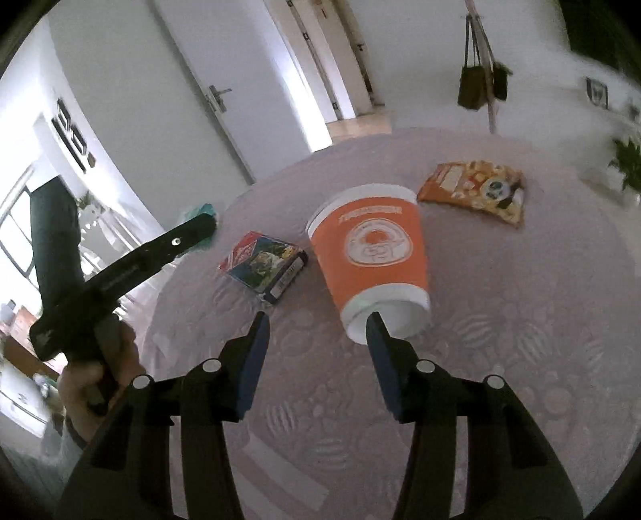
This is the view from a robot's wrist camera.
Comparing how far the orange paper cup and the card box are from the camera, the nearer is the orange paper cup.
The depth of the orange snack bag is twenty centimetres.
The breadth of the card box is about six centimetres.
